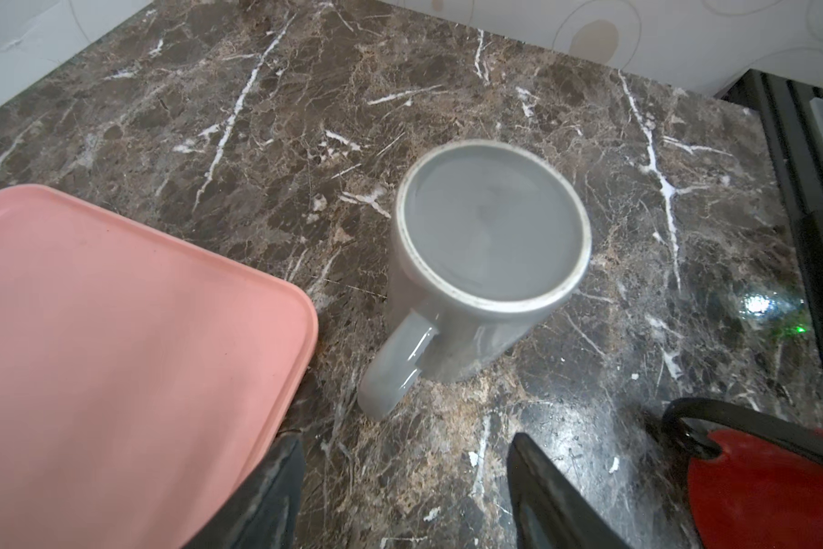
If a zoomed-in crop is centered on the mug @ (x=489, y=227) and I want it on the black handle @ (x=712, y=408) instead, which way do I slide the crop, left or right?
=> right
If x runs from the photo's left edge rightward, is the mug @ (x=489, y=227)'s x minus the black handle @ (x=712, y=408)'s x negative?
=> yes
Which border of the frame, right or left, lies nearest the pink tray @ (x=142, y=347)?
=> left
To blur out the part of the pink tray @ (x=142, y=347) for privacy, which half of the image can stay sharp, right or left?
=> right
